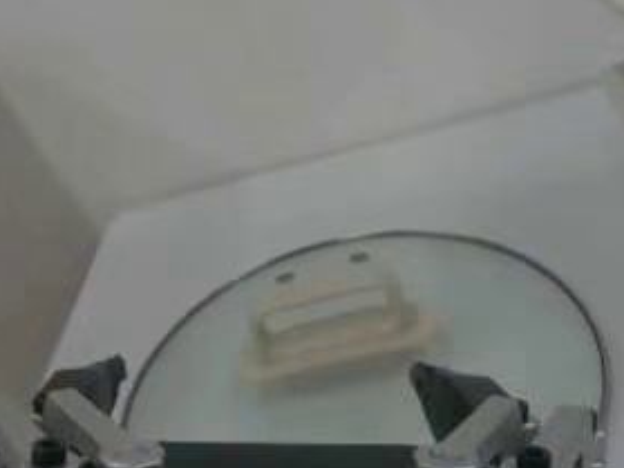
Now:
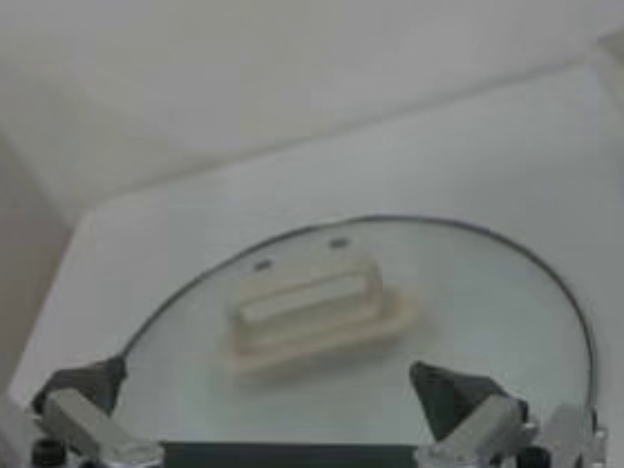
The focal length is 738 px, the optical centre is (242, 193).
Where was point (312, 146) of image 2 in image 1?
[335, 161]
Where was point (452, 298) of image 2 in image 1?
[470, 313]
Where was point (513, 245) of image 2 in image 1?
[530, 262]
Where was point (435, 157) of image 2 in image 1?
[455, 174]
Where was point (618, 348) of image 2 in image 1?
out of view
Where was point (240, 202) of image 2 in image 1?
[264, 214]
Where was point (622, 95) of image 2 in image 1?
out of view
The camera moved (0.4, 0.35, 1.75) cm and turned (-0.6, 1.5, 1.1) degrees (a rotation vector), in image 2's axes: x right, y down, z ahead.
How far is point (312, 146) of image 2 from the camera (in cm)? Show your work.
In image 1: (335, 161)
Lens distortion: small
With the camera's turn undone = (335, 161) rotated by (0.6, -1.5, -1.1) degrees = (315, 152)
Shift in y = 152 − 146 = 6 px, too small to triangulate
Estimated depth ≈ 65.6 cm
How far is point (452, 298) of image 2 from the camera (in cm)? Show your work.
In image 1: (470, 313)
Lens distortion: small
With the camera's turn undone = (470, 313) rotated by (0.6, -1.5, -1.1) degrees = (451, 300)
Shift in y = 300 − 298 = 2 px, too small to triangulate
Estimated depth ≈ 43.3 cm
